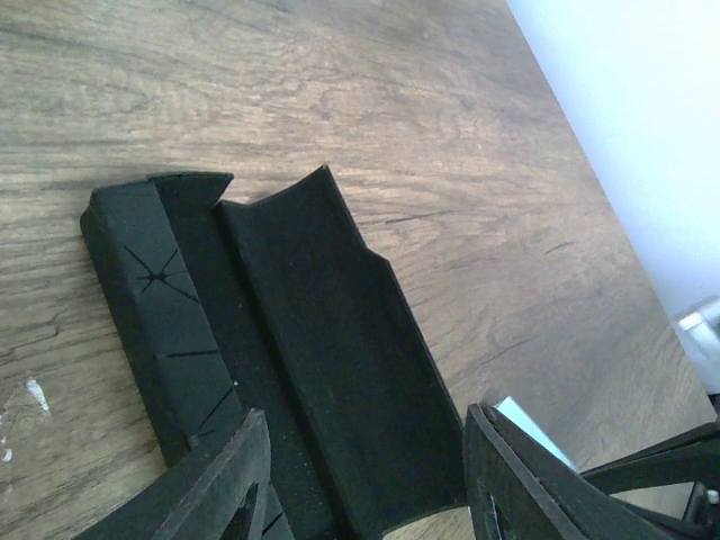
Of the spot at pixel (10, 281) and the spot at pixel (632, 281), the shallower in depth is the spot at pixel (10, 281).
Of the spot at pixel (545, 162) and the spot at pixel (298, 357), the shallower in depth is the spot at pixel (298, 357).
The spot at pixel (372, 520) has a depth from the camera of 7.0 inches.
